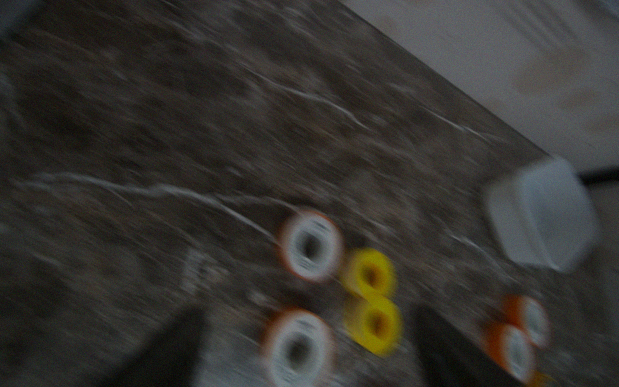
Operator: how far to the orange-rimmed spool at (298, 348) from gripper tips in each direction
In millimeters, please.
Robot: left: 9 millimetres, down: 165 millimetres, forward: 80 millimetres
